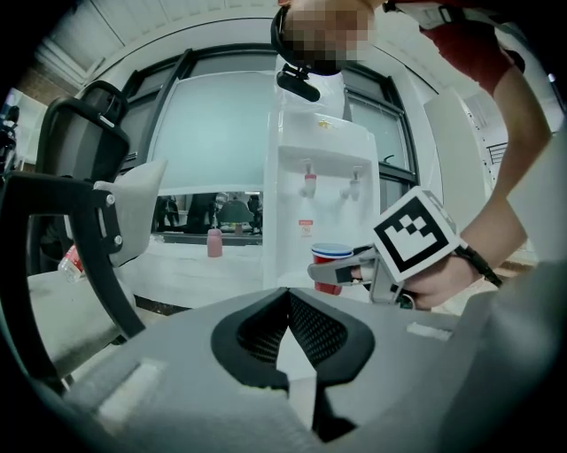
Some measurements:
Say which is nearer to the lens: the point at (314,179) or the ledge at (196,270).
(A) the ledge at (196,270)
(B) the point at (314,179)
B
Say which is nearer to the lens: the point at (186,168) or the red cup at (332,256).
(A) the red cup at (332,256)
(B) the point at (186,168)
A
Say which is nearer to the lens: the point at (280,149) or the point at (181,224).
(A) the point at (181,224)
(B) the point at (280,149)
B
